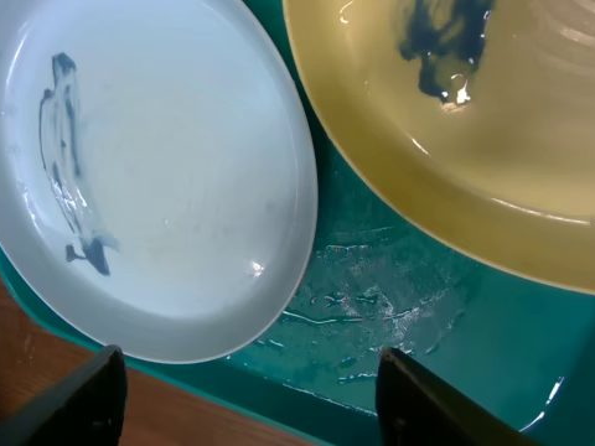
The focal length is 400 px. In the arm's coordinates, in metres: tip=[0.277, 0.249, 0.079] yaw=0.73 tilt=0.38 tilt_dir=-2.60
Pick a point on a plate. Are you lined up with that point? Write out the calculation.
Plate: at (133, 125)
Where the gripper would land: (314, 255)
Error right in the image ≈ -0.087 m
Error up in the image ≈ 0.043 m
Image right, in the arm's axes = (cos(yaw), sin(yaw)) = (cos(0.73), sin(0.73)) = (0.745, 0.667)
Image up, in the arm's axes = (-sin(yaw), cos(yaw)) = (-0.667, 0.745)
Move = error right × image right + error up × image up = -0.087 × (0.745, 0.667) + 0.043 × (-0.667, 0.745) = (-0.093, -0.026) m
New position = tip + move = (0.277, 0.249) + (-0.093, -0.026) = (0.184, 0.223) m
Length of the move = √((-0.093)² + (-0.026)²) = 0.097 m
Lined up (within 0.02 m)? 0.097 ≥ 0.02, so no
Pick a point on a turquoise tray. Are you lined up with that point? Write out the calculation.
Turquoise tray: at (534, 346)
Where the gripper would land: (314, 255)
Error right in the image ≈ 0.082 m
Error up in the image ≈ -0.029 m
Image right, in the arm's axes = (cos(yaw), sin(yaw)) = (cos(0.73), sin(0.73)) = (0.745, 0.667)
Image up, in the arm's axes = (-sin(yaw), cos(yaw)) = (-0.667, 0.745)
Move = error right × image right + error up × image up = 0.082 × (0.745, 0.667) + (-0.029) × (-0.667, 0.745) = (0.080, 0.033) m
New position = tip + move = (0.277, 0.249) + (0.080, 0.033) = (0.357, 0.282) m
Length of the move = √(0.080² + 0.033²) = 0.087 m
Lined up (within 0.02 m)? 0.087 ≥ 0.02, so no
